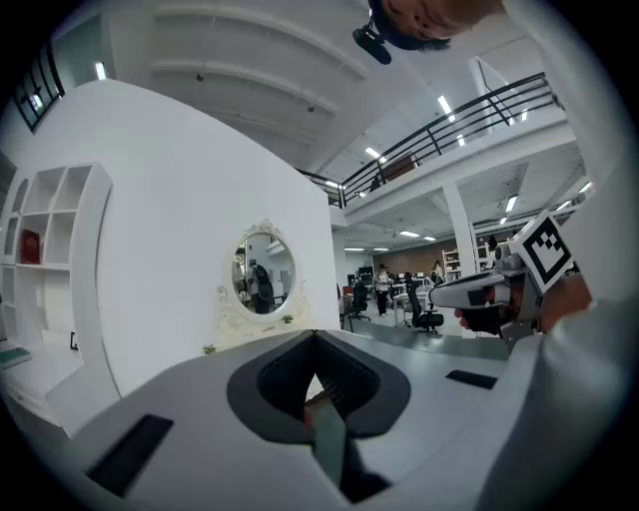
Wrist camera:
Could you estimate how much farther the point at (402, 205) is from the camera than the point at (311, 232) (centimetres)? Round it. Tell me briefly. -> Estimated 135 centimeters.
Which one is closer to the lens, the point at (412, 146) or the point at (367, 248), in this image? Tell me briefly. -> Going with the point at (412, 146).
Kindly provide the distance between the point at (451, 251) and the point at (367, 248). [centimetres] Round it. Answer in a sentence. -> It comes to 378 centimeters.
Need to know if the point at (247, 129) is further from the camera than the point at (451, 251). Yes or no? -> no
